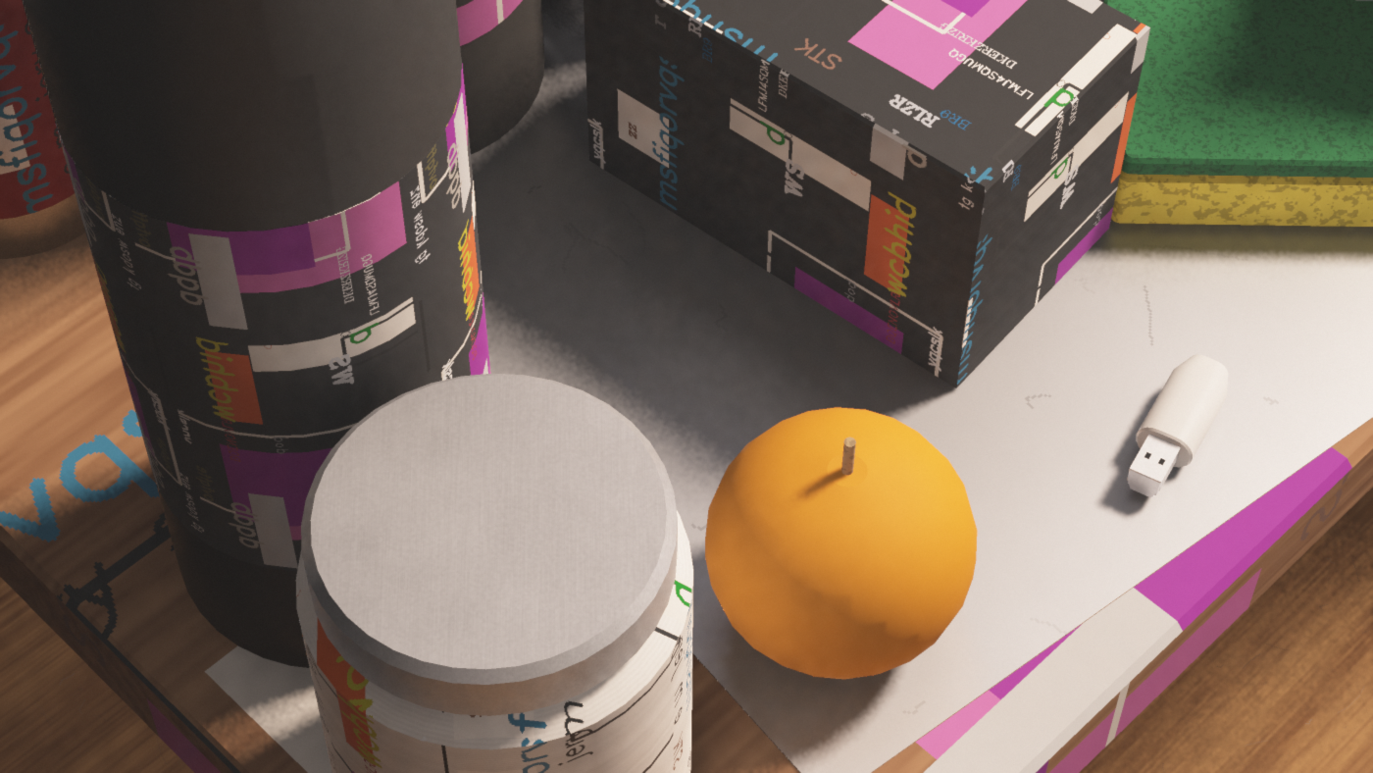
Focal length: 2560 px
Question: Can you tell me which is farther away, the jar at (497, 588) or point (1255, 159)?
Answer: point (1255, 159)

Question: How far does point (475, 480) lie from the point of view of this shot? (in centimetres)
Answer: 48.1 cm

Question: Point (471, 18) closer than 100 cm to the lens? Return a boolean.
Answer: true

